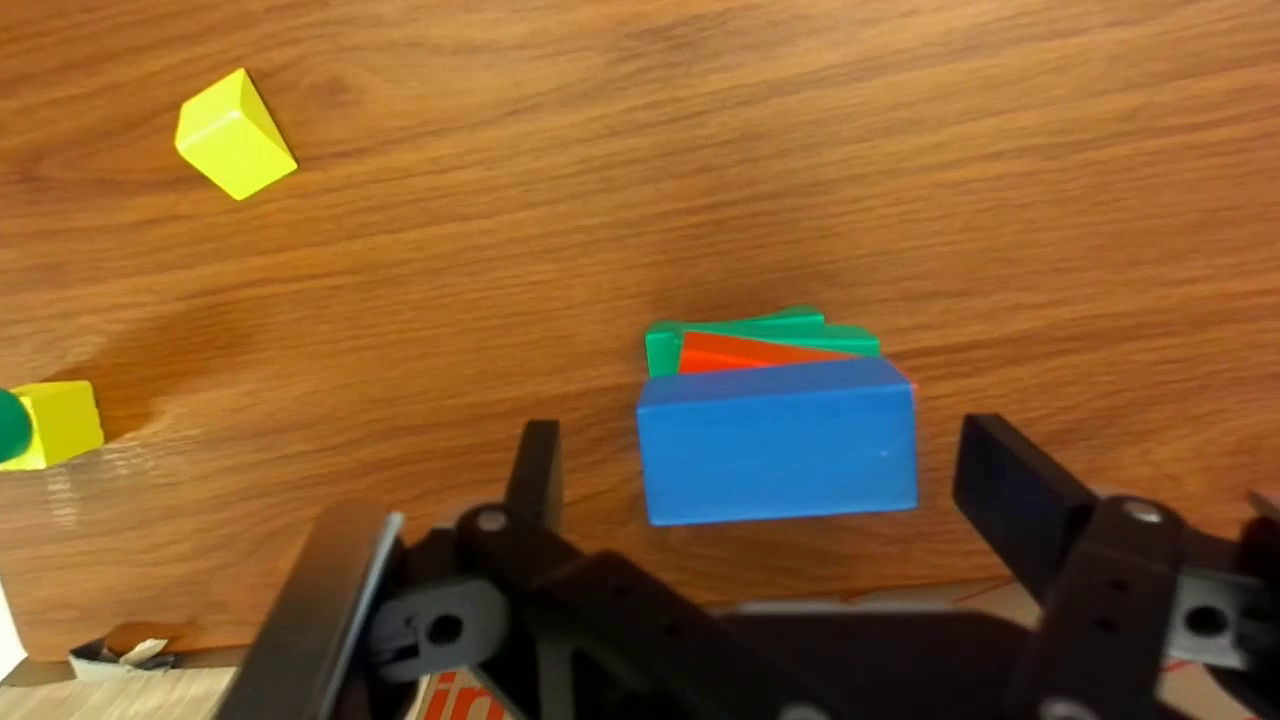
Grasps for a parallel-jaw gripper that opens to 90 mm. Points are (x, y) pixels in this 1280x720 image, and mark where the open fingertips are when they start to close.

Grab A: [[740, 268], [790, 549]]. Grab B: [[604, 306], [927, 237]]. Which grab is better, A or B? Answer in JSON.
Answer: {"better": "A", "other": "misses"}

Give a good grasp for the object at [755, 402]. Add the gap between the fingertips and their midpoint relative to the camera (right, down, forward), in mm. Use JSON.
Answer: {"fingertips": [[621, 418], [926, 423]], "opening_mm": 85, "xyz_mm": [36, 16, 207]}

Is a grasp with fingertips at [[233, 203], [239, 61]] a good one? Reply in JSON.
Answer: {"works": false, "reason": "slips"}

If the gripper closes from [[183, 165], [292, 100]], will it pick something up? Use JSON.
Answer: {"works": true}

